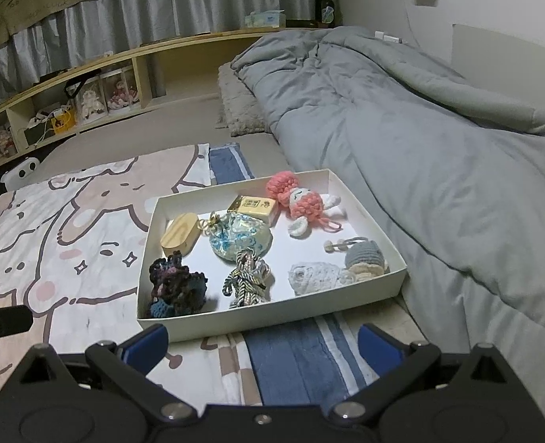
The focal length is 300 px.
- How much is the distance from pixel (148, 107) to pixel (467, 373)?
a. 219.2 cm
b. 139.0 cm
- b. 139.0 cm
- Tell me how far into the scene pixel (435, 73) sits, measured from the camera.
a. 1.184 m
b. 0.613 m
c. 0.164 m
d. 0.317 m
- b. 0.613 m
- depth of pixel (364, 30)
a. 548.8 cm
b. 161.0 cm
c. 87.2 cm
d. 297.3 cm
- c. 87.2 cm
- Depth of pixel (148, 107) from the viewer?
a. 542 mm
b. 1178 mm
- b. 1178 mm
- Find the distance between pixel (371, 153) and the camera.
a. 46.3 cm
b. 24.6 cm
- a. 46.3 cm
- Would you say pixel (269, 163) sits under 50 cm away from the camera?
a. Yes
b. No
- b. No
